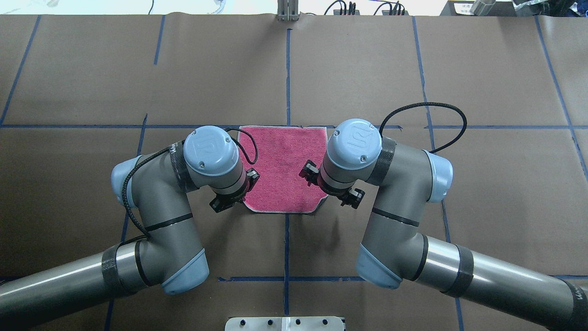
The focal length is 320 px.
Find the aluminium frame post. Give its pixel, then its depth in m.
(287, 10), 0.991 m
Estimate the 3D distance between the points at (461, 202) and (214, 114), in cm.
70.3
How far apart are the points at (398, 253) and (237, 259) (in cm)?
42.4
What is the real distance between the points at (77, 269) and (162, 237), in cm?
12.6
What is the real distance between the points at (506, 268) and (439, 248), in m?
0.098
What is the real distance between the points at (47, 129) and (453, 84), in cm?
116.5
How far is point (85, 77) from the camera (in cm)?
94.3
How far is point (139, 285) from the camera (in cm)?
48.4
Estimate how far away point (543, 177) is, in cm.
85.4
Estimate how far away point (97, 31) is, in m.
1.015
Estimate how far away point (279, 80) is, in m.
0.950
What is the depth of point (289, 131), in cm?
88.9
